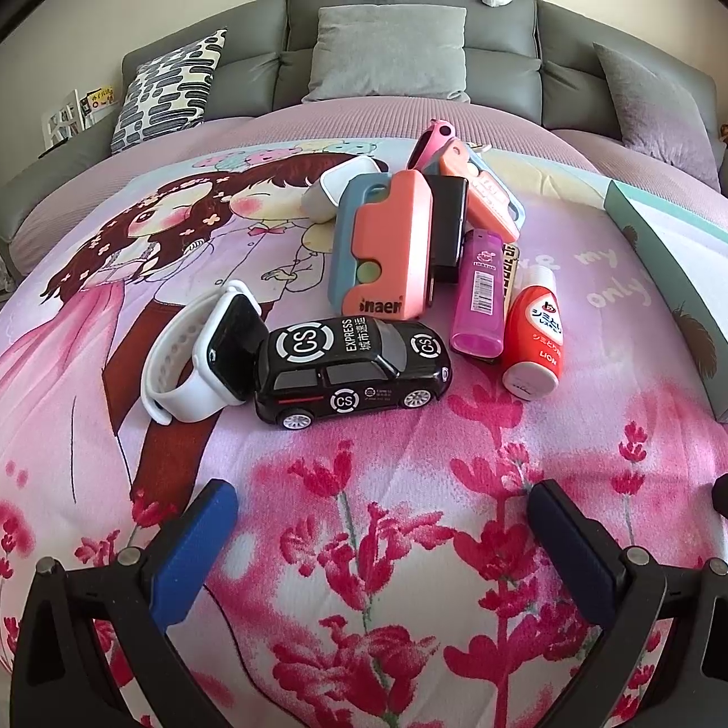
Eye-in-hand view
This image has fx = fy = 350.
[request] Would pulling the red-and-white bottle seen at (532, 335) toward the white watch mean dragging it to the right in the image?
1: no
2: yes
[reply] 1
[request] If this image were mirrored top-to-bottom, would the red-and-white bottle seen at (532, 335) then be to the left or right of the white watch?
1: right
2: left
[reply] 1
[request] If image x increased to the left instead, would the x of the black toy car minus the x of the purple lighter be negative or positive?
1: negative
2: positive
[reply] 2
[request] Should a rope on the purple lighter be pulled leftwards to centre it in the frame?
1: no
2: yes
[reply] 2
